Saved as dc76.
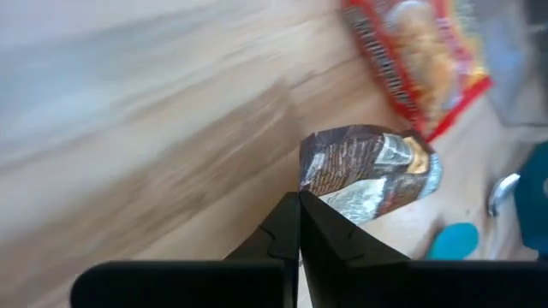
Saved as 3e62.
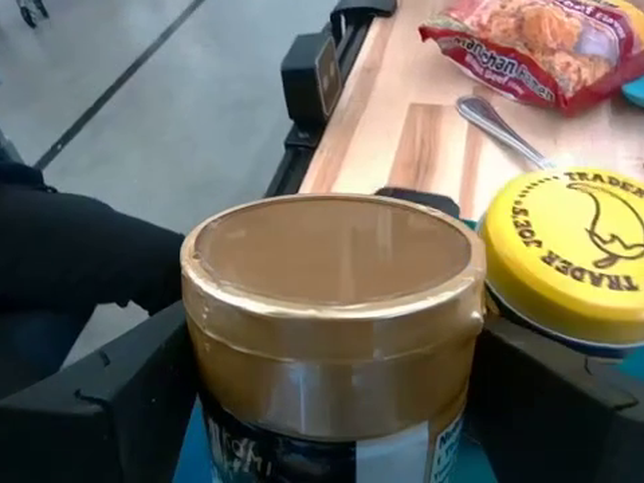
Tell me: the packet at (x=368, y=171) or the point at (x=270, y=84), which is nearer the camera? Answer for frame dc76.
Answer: I'd say the packet at (x=368, y=171).
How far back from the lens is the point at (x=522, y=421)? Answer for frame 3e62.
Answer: Roughly 7.8 centimeters.
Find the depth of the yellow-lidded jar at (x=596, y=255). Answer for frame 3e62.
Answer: Depth: 10.3 centimeters.
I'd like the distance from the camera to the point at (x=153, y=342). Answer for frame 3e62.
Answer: It's roughly 7.5 centimeters from the lens.
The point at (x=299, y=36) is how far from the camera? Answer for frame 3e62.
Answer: The depth is 30.5 centimeters.
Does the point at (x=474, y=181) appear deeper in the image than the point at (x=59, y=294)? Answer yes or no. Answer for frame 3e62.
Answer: No
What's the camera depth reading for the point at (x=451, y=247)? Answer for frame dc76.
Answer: Estimated at 25.1 centimeters.
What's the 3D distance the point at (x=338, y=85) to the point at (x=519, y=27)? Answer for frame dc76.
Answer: Straight line: 44.1 centimeters.
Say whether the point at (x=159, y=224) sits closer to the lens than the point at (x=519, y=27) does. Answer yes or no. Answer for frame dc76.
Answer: Yes
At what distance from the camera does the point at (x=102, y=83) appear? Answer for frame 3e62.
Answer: Depth: 212.6 centimeters.
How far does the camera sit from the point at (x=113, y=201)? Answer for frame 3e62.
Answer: I'd say 156.3 centimeters.
